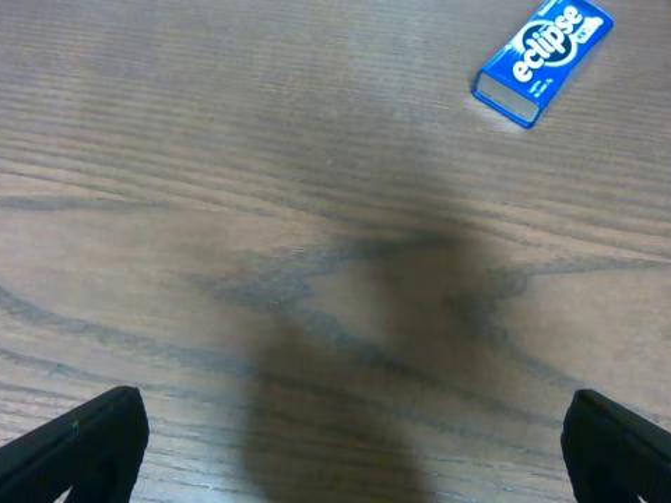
[INFO] Image-frame vertical shift to point the jaws at the blue Eclipse gum pack: Up.
[INFO] the blue Eclipse gum pack sideways correction: 8.3cm right.
[INFO] end effector to the blue Eclipse gum pack axial: 17.0cm.
